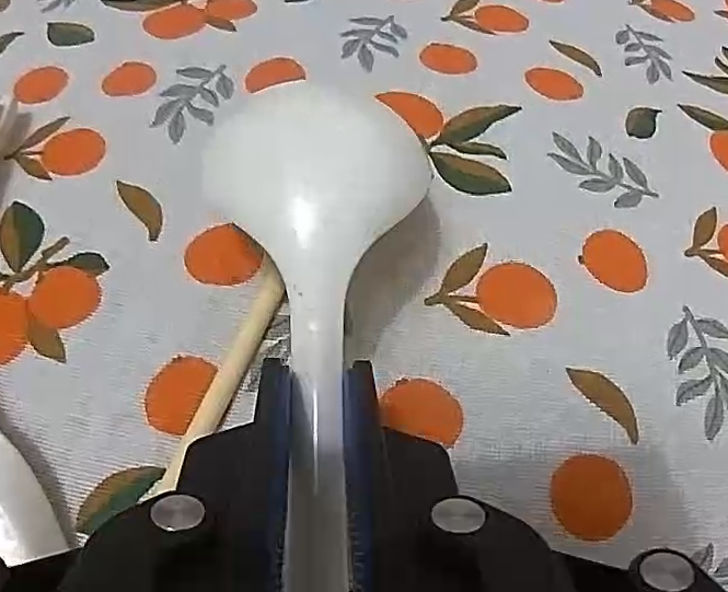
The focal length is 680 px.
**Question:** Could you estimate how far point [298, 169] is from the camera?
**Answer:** Its depth is about 6.1 in.

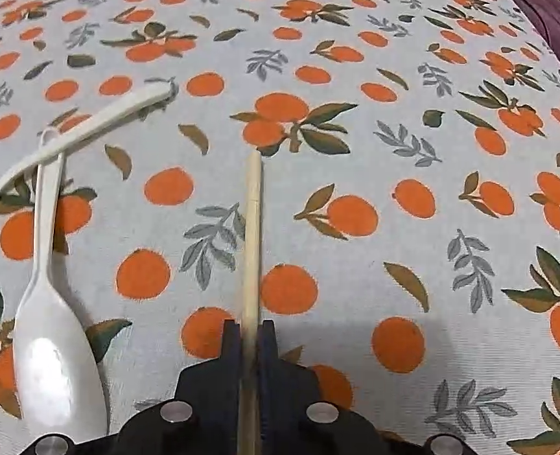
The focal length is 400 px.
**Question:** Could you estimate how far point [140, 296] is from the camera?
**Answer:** Its depth is about 5.4 in.

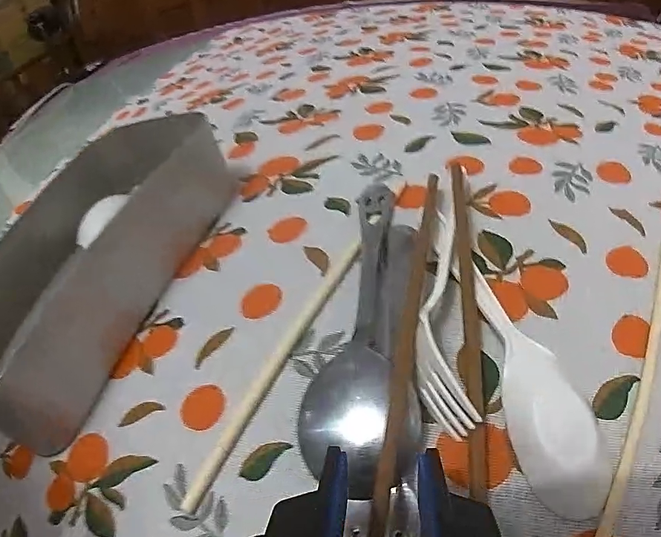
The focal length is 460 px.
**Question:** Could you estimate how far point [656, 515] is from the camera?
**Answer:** Its depth is about 4.0 in.

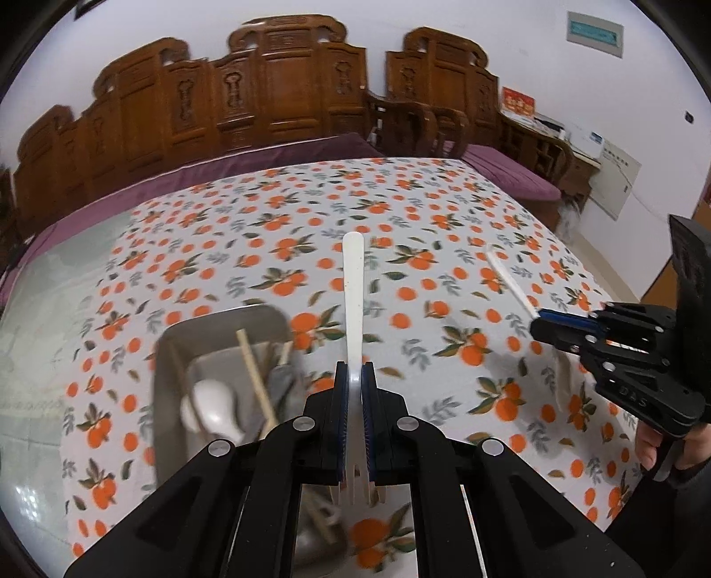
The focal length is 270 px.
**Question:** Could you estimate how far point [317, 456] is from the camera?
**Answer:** Its depth is about 2.8 in.

